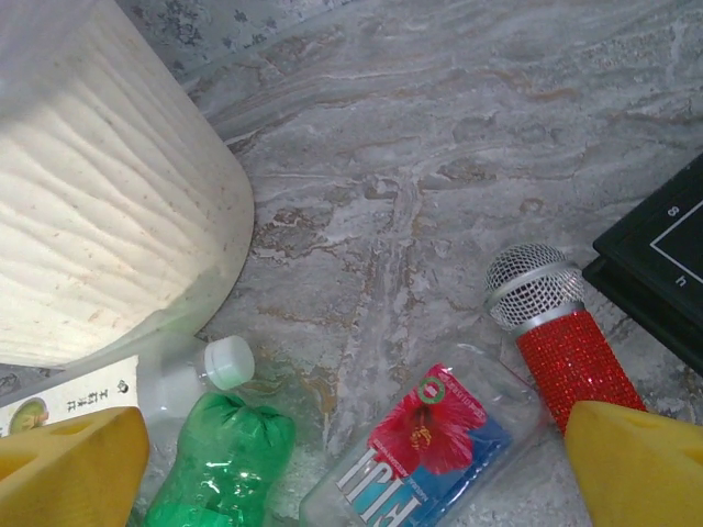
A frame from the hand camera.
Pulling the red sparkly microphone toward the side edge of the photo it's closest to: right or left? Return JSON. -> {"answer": "right"}
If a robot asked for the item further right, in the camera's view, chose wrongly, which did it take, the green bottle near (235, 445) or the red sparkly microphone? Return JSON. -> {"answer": "the green bottle"}
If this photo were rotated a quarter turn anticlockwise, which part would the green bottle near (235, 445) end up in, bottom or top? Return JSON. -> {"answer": "bottom"}
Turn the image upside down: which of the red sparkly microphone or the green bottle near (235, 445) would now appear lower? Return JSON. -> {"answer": "the red sparkly microphone"}
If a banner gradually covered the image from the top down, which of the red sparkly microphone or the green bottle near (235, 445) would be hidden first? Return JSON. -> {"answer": "the red sparkly microphone"}
